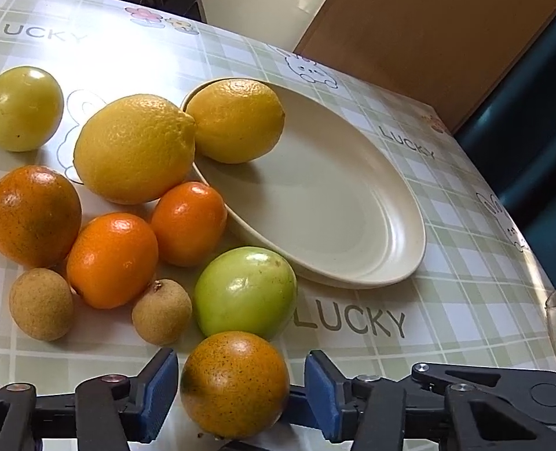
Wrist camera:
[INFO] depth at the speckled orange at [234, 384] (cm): 13.7
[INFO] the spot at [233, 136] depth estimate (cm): 24.7
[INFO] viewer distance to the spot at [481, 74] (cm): 64.5
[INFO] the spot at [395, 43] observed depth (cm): 65.1
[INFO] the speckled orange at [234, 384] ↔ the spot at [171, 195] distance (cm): 9.8
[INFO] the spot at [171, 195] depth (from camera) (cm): 19.8
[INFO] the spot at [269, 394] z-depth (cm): 14.0
